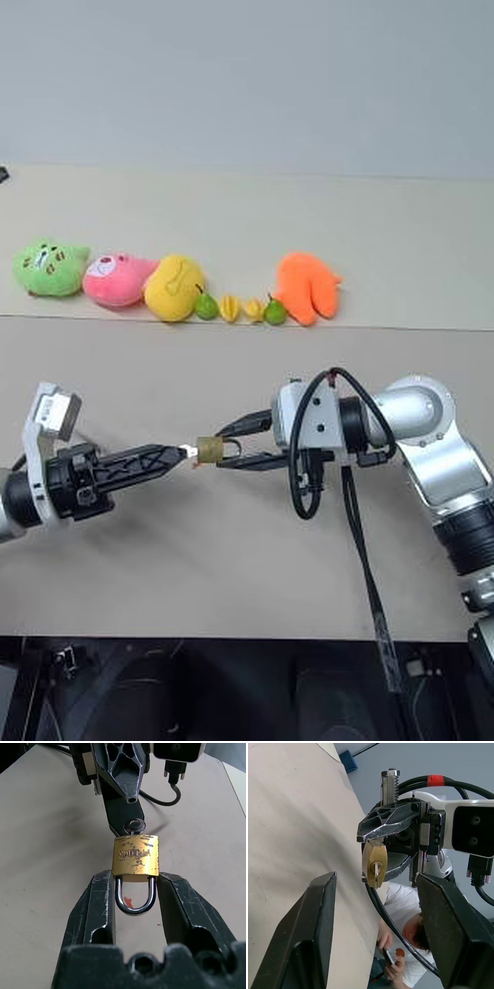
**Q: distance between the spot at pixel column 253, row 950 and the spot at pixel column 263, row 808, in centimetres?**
13

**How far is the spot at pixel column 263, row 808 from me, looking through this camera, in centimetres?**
19

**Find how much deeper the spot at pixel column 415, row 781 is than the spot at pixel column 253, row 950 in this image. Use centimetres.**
8

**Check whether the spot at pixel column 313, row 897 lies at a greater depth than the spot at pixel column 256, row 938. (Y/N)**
N.

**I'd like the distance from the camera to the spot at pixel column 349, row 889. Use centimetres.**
30

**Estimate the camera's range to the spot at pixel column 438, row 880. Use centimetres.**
9

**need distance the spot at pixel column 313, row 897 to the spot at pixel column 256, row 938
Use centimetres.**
8

